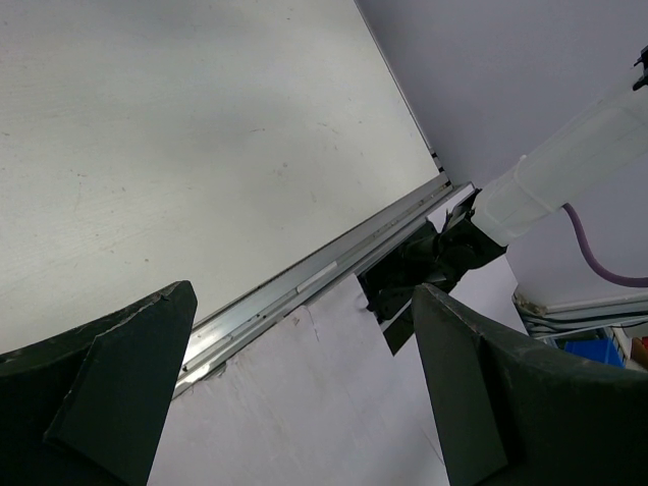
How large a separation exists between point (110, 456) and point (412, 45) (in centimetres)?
77.7

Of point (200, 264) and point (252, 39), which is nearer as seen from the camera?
point (200, 264)

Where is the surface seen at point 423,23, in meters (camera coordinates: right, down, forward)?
(0.172, -0.380, 0.695)

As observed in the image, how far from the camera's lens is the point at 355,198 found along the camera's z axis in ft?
1.78

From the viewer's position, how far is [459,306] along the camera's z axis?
0.379 feet

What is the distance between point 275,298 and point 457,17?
1.845 feet

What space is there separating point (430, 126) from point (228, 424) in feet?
2.07

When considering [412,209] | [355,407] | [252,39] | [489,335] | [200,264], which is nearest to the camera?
[489,335]

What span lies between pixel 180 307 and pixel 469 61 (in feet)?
2.29

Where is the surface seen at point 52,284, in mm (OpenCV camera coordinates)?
(-202, 31, 291)

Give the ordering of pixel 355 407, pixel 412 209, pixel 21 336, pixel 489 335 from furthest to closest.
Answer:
pixel 412 209
pixel 355 407
pixel 21 336
pixel 489 335

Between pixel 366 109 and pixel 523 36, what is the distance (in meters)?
0.27

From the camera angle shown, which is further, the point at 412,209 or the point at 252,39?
the point at 412,209

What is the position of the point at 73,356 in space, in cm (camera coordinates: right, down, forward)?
(-5.0, 2.2, 7.7)

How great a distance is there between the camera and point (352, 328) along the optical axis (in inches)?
18.56

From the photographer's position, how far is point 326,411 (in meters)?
0.42

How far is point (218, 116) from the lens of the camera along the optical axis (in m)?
0.43

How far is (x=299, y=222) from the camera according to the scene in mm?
465

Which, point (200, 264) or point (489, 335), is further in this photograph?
point (200, 264)

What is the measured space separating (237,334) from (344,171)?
0.27 metres

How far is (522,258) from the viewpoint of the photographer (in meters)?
0.78

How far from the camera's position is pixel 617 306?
0.67 metres

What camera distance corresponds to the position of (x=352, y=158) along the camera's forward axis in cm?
56.0
